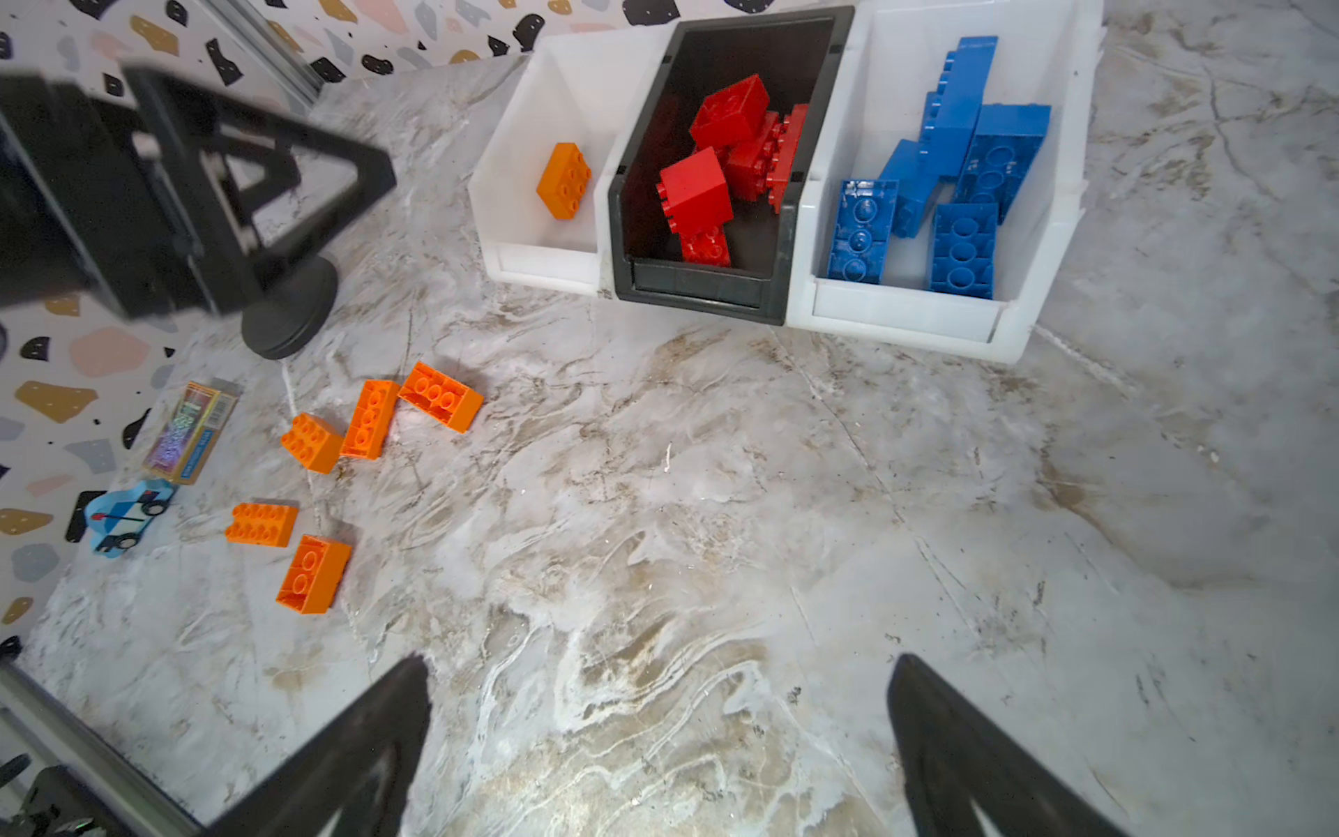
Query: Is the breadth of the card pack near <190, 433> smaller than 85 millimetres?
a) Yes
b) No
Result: a)
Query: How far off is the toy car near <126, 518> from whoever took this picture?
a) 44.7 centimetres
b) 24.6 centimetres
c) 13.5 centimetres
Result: a)
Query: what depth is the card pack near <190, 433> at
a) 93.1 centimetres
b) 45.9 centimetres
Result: b)
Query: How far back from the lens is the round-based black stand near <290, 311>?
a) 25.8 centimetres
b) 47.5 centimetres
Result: b)
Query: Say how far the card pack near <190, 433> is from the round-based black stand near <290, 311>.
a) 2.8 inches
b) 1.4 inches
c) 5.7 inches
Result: c)
